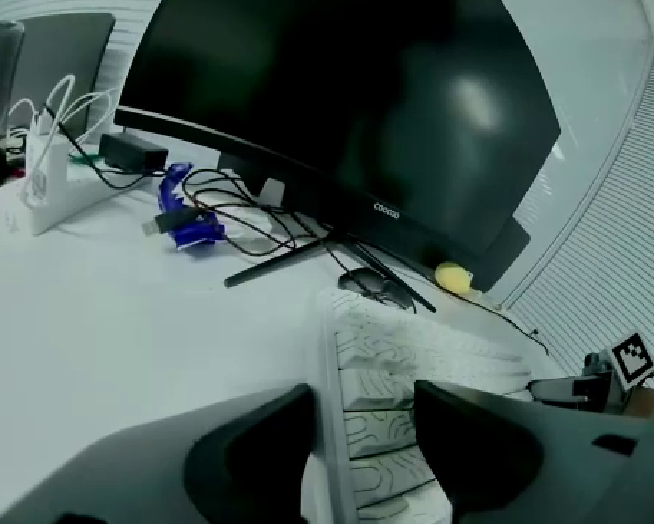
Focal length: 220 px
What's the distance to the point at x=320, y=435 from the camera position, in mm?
Maybe 76mm.

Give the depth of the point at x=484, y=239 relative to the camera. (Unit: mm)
360mm from the camera.

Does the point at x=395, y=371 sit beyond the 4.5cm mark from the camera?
yes

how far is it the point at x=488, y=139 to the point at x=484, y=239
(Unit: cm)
Somewhere around 19.7cm.

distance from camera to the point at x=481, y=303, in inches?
Around 20.7in.

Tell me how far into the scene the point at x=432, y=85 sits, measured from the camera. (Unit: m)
That's 0.193m.

